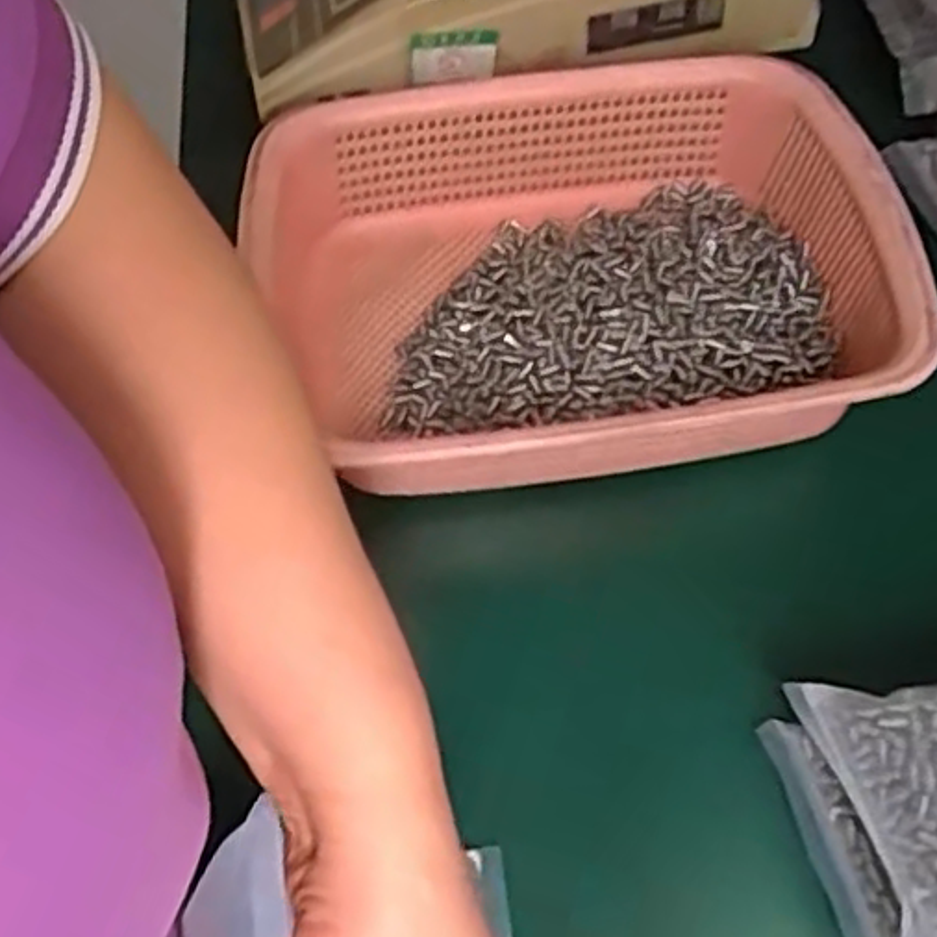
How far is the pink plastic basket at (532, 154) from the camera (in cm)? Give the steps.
Edges: (271, 314), (918, 227)
Physical span ≈ 31.5 cm
Span in pixels = √((918 - 271)² + (314 - 227)²) = 653 px
Focal length ≈ 1100 px
Depth = focal length × physical span / span in pixels = 1100 × 31.5 / 653 = 53.1 cm
